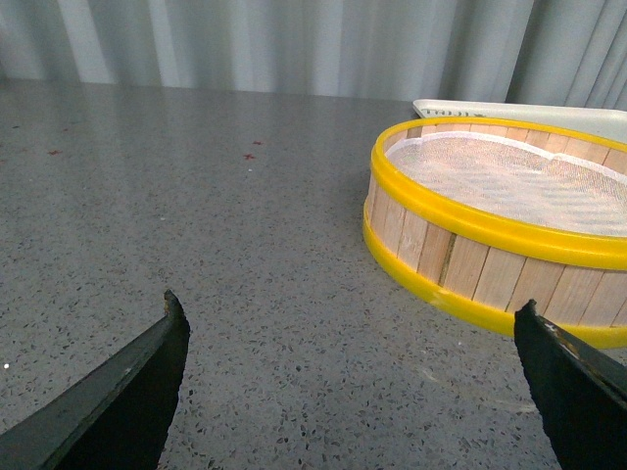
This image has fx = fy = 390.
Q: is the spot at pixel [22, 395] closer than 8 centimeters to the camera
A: no
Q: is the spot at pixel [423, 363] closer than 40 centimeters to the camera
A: yes
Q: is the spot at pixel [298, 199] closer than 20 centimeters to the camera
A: no
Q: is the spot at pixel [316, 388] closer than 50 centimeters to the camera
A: yes
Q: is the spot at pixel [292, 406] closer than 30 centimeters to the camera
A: yes
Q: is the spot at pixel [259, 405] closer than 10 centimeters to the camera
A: no
